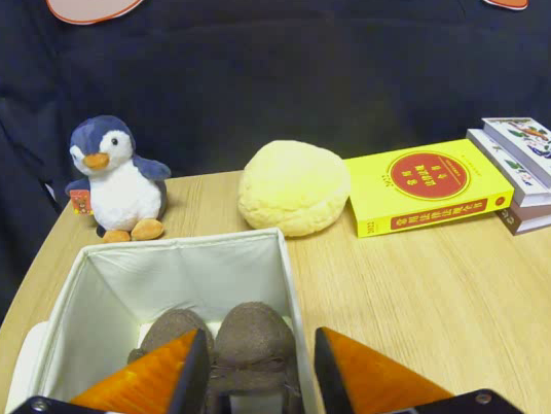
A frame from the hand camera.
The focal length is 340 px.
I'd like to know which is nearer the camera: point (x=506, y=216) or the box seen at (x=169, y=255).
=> the box seen at (x=169, y=255)
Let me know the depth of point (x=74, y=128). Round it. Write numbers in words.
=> seventy-one centimetres
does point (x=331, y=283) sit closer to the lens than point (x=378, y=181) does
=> yes
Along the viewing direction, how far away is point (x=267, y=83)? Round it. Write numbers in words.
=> sixty-four centimetres
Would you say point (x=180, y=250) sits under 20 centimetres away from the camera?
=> no
